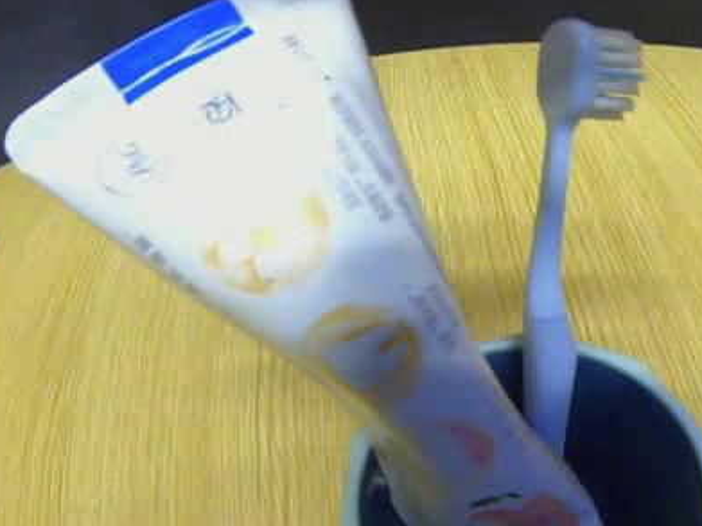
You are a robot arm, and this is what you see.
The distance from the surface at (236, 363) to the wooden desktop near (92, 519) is 9.6cm.
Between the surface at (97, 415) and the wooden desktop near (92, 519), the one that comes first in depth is the wooden desktop near (92, 519).
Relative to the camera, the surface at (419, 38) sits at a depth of 40.3cm.
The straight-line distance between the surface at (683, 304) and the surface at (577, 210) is 7.4cm.
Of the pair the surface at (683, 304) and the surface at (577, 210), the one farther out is the surface at (577, 210).
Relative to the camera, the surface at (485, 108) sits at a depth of 33.1cm.
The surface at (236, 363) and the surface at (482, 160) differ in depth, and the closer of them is the surface at (236, 363).
